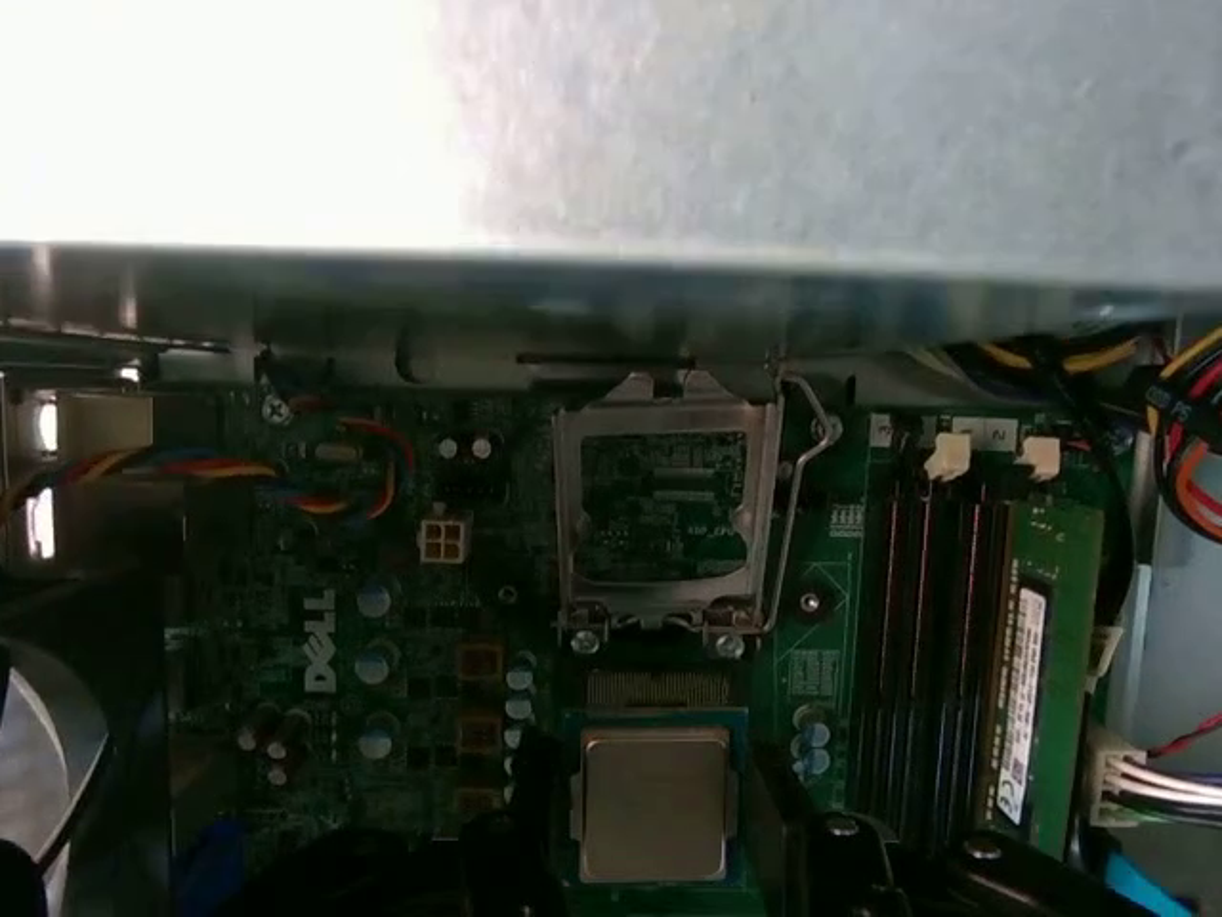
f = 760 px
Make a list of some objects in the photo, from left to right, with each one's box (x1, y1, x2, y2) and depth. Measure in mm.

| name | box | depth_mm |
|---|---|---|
| multicolored wire bundle | [0, 416, 414, 527] | 107 |
| green computer motherboard | [170, 388, 1107, 913] | 185 |
| metal CPU socket bracket | [554, 371, 783, 648] | 185 |
| white cable connector | [924, 432, 972, 481] | 168 |
| green RAM stick | [980, 502, 1104, 856] | 165 |
| white cable connector | [1016, 436, 1062, 483] | 168 |
| white cable connector | [1085, 724, 1146, 827] | 171 |
| white cable connector | [1086, 625, 1125, 693] | 169 |
| multicolored wire bundle | [1104, 760, 1222, 829] | 165 |
| multicolored wire bundle | [1148, 327, 1222, 543] | 150 |

